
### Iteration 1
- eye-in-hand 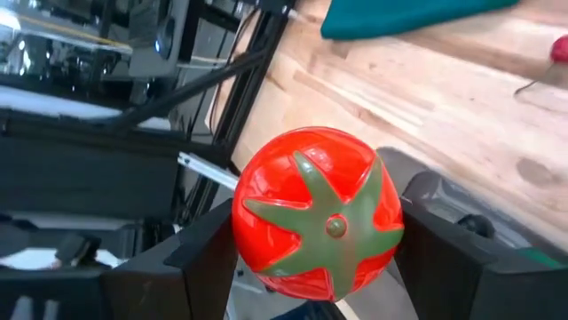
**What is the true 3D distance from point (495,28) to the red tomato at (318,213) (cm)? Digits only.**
30.2

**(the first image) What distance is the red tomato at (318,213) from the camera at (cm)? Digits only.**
7.7

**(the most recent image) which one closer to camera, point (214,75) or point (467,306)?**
point (467,306)


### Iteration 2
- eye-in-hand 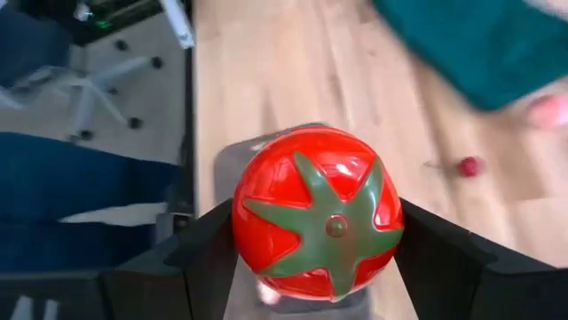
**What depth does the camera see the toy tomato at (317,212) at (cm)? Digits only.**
7.7

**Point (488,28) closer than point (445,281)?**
no

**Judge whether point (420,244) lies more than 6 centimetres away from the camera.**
yes


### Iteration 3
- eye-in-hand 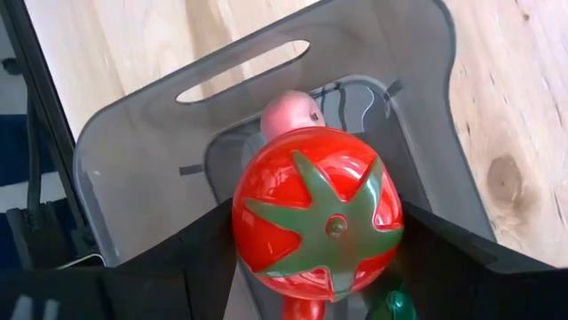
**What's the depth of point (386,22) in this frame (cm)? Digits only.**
9.7

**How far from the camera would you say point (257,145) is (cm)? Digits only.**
17.7

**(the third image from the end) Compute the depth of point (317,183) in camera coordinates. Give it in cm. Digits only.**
7.8

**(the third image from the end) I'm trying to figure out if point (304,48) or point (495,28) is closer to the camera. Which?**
point (495,28)

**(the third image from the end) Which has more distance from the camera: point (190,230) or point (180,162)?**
point (180,162)

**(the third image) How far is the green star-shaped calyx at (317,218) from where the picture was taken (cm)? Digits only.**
7.7

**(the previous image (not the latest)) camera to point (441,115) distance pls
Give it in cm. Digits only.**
33.3

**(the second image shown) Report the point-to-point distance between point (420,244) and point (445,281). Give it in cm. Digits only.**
1.2

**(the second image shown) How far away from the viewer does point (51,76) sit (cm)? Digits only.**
130.3

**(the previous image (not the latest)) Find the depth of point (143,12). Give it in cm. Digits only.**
56.5

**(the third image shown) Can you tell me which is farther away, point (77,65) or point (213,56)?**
point (77,65)

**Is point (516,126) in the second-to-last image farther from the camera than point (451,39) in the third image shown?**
yes

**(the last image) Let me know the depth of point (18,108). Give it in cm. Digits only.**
20.8

